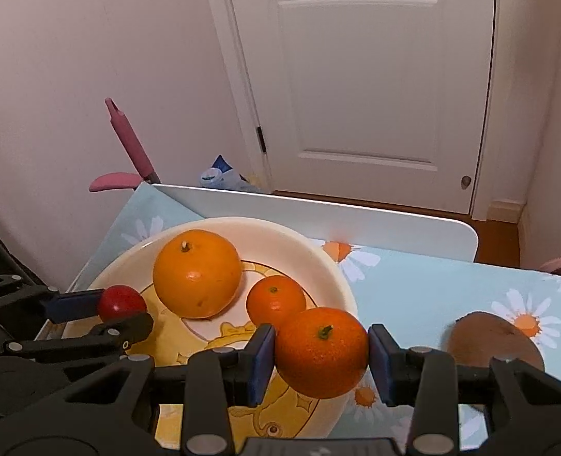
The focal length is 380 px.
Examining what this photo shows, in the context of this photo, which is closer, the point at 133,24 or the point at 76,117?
the point at 76,117

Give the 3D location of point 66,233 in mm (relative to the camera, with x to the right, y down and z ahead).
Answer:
(-466, 7, 748)

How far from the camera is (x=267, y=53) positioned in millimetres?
1125

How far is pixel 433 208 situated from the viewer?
4.335 ft

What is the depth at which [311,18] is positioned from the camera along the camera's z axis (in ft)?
3.261

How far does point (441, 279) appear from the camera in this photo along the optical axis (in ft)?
0.818

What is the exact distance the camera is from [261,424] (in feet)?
0.652

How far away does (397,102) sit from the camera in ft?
3.557

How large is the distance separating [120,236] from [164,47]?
2.695 feet

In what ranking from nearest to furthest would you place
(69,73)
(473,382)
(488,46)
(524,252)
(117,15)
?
(473,382) → (69,73) → (117,15) → (488,46) → (524,252)

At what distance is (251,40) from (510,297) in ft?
3.669

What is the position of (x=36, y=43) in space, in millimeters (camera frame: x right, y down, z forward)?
(-484, -360, 576)

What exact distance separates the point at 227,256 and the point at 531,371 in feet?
0.649

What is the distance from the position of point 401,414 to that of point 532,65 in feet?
3.380

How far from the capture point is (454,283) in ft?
0.802

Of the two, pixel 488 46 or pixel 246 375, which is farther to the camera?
pixel 488 46

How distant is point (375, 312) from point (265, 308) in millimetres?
74

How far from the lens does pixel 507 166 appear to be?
1073 millimetres

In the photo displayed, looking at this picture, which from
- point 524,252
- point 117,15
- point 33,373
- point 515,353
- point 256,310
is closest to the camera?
point 33,373

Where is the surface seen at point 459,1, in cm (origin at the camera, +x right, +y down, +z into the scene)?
(44.1, -59.2, 78.9)

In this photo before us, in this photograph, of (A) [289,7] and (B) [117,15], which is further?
(A) [289,7]

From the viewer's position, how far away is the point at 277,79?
1.186 m

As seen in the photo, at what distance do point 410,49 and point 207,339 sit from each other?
0.989 metres
